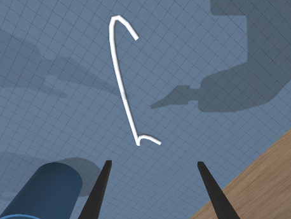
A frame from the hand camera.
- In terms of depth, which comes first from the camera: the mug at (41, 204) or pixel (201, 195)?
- The mug at (41, 204), by the look of it.
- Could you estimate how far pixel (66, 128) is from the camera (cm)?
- 25.5 centimeters or so.
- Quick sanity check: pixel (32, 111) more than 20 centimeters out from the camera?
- yes
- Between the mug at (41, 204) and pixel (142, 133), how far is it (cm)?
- approx 14.8 centimeters
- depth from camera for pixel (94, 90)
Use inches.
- About 9.3 inches from the camera.
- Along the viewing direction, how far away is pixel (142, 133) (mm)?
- Estimated at 261 millimeters.
